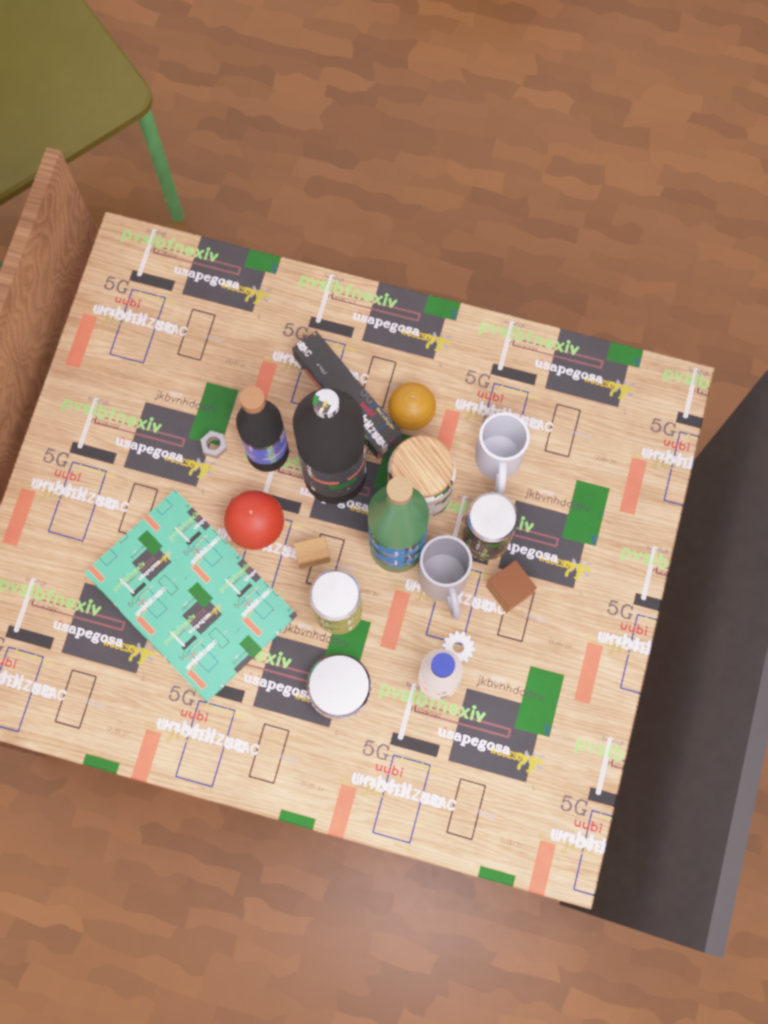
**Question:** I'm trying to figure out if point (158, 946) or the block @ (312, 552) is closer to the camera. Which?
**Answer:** the block @ (312, 552)

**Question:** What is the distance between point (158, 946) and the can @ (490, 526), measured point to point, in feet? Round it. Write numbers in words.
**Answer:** four feet

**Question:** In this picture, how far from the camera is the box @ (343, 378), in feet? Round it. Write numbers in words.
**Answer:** six feet

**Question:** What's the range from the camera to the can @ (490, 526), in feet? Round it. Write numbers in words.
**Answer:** six feet

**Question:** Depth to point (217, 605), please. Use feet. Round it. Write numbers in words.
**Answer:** six feet

